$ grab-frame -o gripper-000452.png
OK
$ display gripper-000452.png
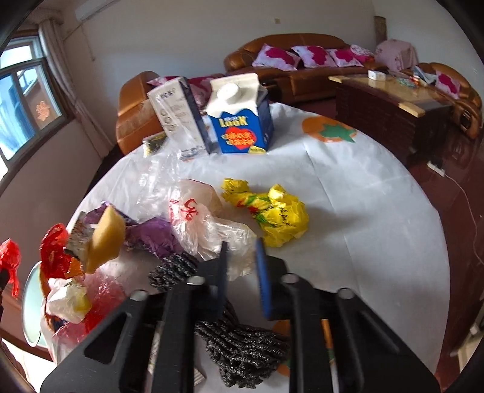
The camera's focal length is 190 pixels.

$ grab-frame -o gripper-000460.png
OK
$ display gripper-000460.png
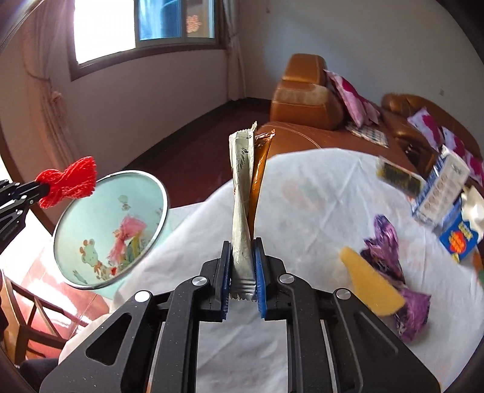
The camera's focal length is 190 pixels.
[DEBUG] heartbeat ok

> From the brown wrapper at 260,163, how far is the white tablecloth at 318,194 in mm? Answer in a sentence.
It comes to 155 millimeters.
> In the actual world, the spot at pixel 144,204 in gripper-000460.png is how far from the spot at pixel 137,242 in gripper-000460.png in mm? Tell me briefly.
About 78 millimeters apart.
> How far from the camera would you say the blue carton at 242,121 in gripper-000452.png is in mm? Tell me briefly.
About 233 millimeters from the camera.
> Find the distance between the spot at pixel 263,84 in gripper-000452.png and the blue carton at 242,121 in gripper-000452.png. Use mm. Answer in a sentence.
They're about 1618 millimeters apart.
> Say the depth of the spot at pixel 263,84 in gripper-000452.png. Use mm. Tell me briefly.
Estimated at 1511 millimeters.
